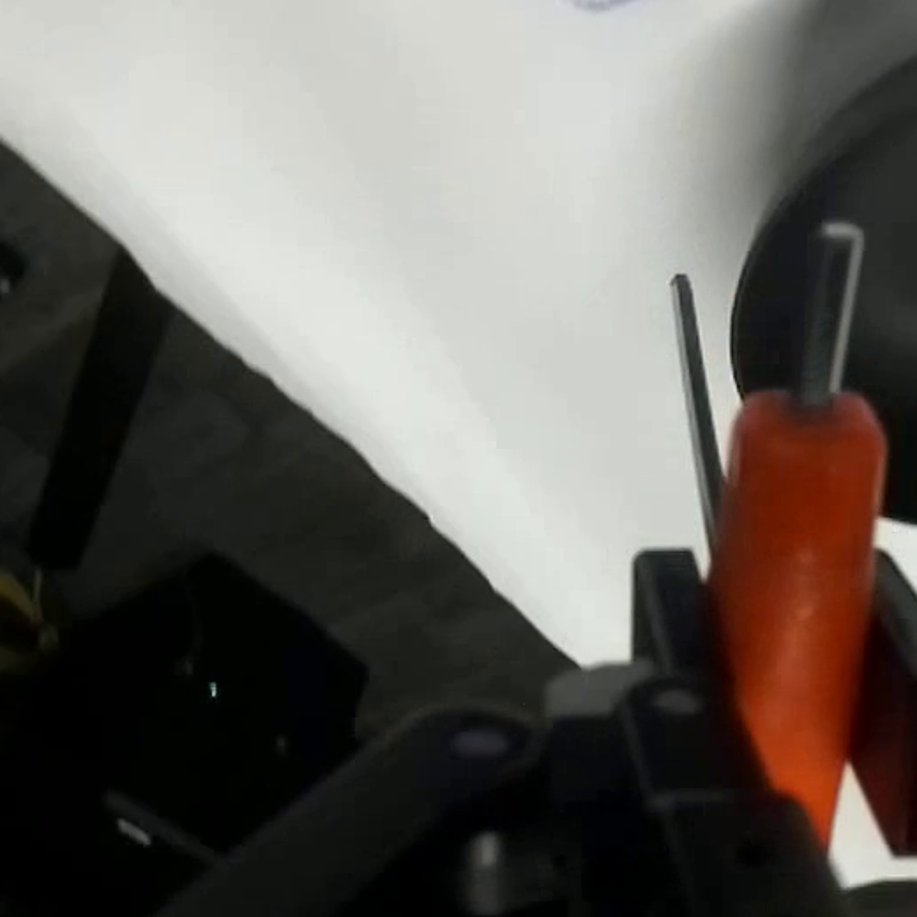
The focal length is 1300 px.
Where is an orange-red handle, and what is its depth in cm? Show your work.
Pixel: (788, 575)
Endpoints: (715, 606), (867, 621)
Size in pixels = sqrt((867 - 715)^2 + (621 - 606)^2) = 153 px
Actual size: about 1.8 cm
Distance from the camera = focal length * actual size / size in pixels = 1300 * 1.8 / 153 = 15.3 cm
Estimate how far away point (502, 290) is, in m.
0.50
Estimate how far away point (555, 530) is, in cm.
56.6
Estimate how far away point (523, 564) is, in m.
0.58
